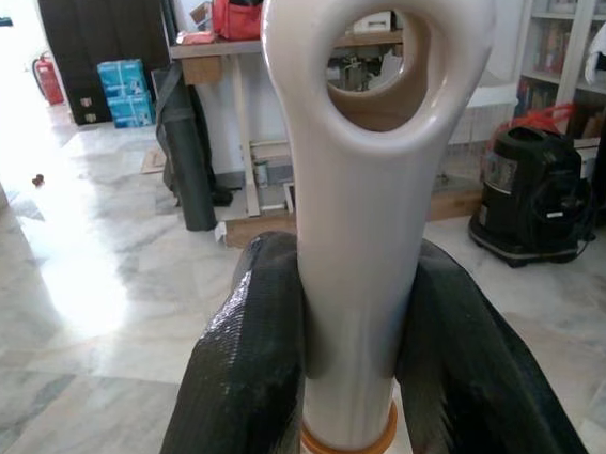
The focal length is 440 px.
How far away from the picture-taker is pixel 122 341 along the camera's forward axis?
1247mm

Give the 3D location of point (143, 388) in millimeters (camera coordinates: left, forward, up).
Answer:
(396, 1089, -403)

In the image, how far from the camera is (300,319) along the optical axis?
7.5cm

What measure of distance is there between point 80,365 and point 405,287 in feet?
4.290

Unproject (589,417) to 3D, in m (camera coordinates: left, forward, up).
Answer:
(-0.631, 0.931, -0.419)

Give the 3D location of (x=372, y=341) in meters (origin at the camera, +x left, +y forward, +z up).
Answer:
(-0.013, 0.077, -0.020)

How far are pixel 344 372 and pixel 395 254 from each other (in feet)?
0.094

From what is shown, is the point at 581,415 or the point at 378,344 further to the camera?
the point at 581,415

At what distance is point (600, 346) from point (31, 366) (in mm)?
1505

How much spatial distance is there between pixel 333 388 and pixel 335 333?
16 millimetres

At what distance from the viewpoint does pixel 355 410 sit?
0.294 ft

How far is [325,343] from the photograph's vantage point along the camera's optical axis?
7.9 centimetres

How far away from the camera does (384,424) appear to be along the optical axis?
101 mm

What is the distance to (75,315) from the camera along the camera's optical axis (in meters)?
1.360

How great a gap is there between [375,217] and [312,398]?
0.048 m

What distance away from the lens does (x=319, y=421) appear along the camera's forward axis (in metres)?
0.093

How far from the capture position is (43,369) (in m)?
1.169

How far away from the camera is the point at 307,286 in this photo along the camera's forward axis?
7.4cm
